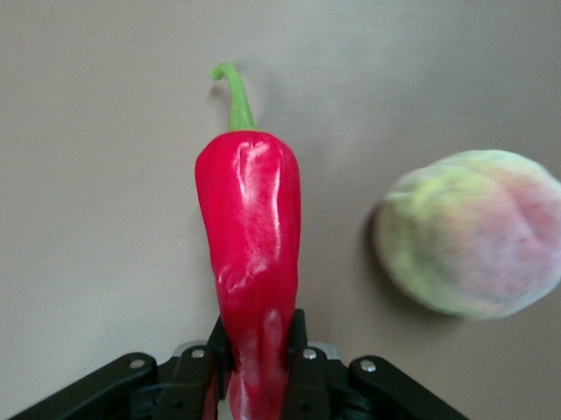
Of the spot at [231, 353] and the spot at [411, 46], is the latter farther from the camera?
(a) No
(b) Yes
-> b
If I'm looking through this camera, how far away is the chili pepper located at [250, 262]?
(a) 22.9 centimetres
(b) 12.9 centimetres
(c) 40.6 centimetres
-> b
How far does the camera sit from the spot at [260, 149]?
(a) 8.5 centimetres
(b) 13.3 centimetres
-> b
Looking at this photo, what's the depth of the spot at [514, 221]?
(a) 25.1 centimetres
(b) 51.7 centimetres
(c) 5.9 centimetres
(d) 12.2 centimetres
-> d
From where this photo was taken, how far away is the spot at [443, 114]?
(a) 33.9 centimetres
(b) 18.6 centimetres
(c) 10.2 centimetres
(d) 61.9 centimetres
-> b
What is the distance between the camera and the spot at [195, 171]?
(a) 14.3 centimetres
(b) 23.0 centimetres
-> a
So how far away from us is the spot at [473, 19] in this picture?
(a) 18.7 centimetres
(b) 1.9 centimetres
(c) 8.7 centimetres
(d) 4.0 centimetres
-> a
